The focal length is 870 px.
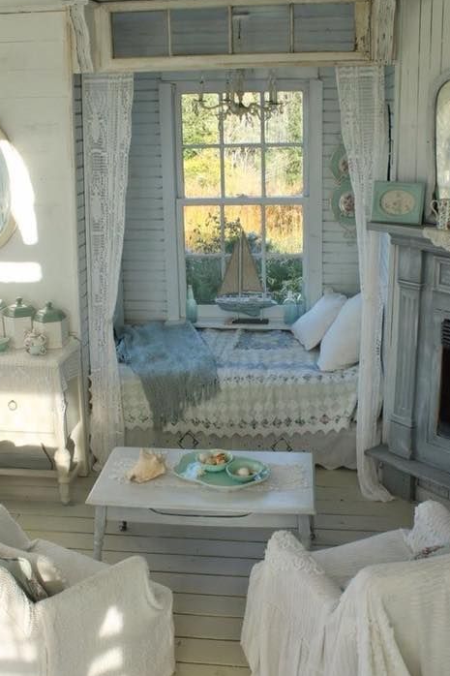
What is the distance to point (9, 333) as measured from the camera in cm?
528

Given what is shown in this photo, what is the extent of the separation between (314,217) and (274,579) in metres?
3.24

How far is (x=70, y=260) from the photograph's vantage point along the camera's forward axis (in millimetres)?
5274

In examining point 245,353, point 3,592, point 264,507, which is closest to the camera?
point 3,592

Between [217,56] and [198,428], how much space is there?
2.24 meters

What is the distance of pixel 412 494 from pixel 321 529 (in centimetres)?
66

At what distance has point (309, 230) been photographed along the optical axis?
6133 millimetres

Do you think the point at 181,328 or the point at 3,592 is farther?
the point at 181,328

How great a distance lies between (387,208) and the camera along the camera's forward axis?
4780mm

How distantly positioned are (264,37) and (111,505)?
2.67m

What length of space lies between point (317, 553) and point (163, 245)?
3129 millimetres

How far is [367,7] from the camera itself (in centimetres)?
461

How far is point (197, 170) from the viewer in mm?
6206

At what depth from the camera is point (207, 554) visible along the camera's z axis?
4644 mm

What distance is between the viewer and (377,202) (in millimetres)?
4811

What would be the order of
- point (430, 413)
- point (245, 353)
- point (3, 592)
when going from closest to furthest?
point (3, 592)
point (430, 413)
point (245, 353)

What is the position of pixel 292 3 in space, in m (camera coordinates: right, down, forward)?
(0.36, -1.79, 4.65)

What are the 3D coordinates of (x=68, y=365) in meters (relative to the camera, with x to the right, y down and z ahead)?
(-0.93, 0.16, 5.17)

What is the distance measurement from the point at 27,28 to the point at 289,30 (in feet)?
4.92

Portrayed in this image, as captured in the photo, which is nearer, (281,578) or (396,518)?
(281,578)

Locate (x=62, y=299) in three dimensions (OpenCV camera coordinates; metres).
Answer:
(-0.99, -0.23, 5.35)

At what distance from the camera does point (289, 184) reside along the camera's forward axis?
6.14 metres

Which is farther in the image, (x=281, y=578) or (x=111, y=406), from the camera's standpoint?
(x=111, y=406)
